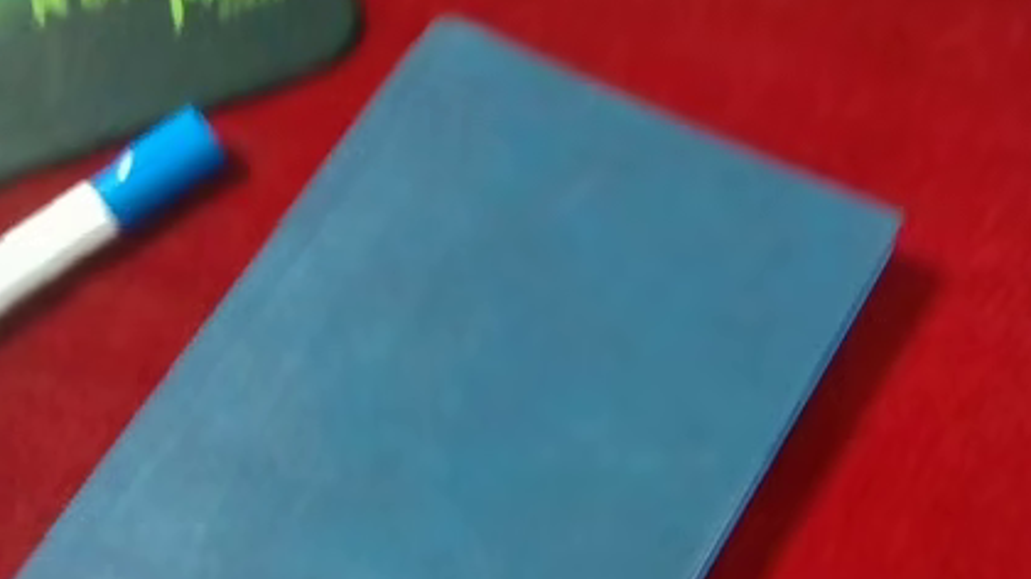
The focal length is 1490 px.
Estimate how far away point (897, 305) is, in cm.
42.3
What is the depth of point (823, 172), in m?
0.439
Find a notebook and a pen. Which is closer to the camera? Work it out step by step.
Notebook: pixel (398, 540), depth ≈ 38.7 cm
Pen: pixel (180, 153), depth ≈ 43.6 cm
Compare the depths: 38.7 < 43.6
Answer: notebook
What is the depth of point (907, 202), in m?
0.434
